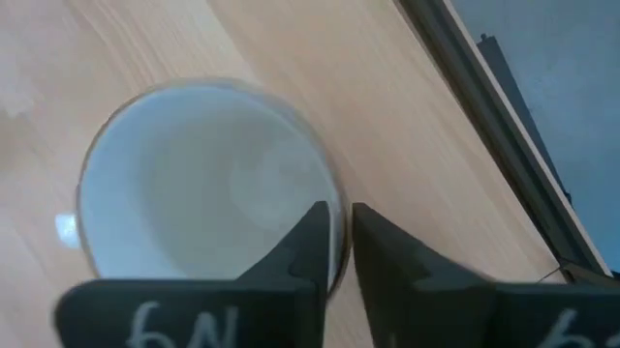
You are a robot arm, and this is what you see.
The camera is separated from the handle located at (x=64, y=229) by 0.27 metres.
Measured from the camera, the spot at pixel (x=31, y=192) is 0.27 metres away.
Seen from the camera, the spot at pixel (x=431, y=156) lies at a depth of 0.24 metres.
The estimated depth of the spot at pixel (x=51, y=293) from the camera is 0.27 metres.
